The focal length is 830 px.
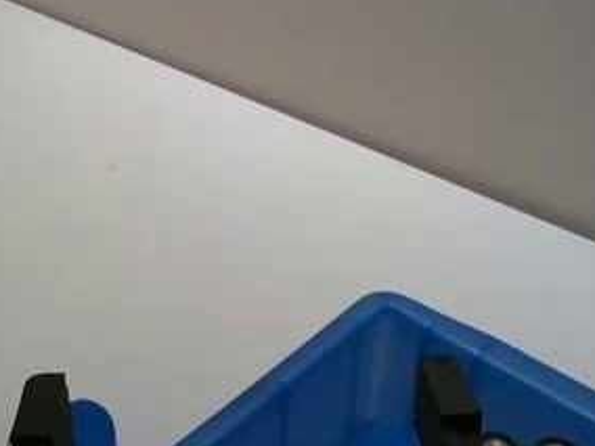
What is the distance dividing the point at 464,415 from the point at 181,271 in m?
0.322

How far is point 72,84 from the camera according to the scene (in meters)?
0.637

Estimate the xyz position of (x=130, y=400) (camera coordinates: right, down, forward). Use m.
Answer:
(-0.081, 0.086, 0.398)

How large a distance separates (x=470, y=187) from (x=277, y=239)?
0.462 ft

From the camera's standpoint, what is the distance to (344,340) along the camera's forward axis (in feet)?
1.088

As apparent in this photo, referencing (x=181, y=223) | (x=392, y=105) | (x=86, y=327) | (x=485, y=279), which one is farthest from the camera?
(x=392, y=105)

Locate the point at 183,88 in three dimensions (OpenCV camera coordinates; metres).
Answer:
(-0.089, -0.105, 0.634)

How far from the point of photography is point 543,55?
0.484 m

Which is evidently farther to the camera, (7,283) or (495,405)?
(7,283)

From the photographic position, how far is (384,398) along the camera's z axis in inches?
14.49

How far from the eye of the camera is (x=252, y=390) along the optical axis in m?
0.304

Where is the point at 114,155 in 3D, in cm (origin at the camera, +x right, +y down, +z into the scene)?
(-12.7, -4.6, 56.1)

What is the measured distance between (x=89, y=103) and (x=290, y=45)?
0.521 feet

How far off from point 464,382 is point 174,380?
0.259 meters

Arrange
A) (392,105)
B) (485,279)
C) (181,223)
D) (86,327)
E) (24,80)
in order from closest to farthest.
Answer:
1. (86,327)
2. (485,279)
3. (181,223)
4. (392,105)
5. (24,80)

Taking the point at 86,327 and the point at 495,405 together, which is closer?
the point at 495,405

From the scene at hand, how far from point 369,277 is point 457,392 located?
0.301 m

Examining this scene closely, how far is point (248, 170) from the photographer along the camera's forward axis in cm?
55.0

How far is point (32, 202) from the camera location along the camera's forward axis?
51.8 cm

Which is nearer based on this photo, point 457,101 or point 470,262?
point 470,262

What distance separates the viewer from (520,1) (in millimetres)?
477

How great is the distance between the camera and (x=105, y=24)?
28.02 inches

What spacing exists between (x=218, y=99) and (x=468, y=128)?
0.193 metres
